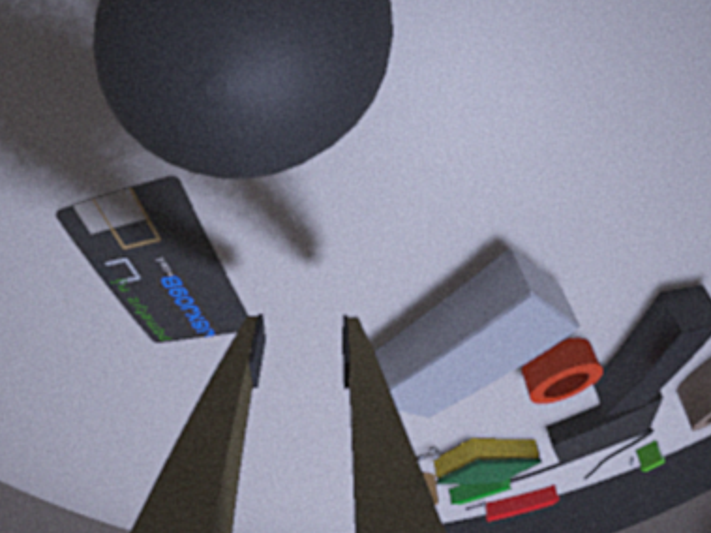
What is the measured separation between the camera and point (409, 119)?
118 millimetres

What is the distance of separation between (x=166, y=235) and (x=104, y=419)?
0.201 meters

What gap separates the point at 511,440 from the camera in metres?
0.341

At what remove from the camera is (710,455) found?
0.642 m

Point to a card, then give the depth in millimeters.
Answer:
(156, 259), 146 millimeters

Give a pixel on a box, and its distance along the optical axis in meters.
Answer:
(593, 425), 0.308 meters

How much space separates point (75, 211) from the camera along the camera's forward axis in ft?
0.407

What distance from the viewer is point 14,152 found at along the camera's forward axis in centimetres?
10.3

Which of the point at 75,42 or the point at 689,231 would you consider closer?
the point at 75,42

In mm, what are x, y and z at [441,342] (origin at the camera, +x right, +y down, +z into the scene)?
(36, 32, 171)

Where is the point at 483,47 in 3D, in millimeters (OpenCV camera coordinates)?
(36, -61, 102)

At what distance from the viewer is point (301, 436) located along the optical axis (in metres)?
0.284

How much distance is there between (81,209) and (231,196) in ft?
0.184

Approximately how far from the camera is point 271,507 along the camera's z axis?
47.5cm

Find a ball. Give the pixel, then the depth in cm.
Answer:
[242,44], 4.7 cm

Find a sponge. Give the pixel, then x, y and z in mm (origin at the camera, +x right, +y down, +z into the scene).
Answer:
(486,460), at (111, 161, 312)

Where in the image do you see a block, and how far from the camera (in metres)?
(475, 336), 0.159 metres

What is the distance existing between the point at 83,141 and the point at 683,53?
199mm

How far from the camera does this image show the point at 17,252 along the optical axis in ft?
0.437

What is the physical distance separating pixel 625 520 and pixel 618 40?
3.039ft
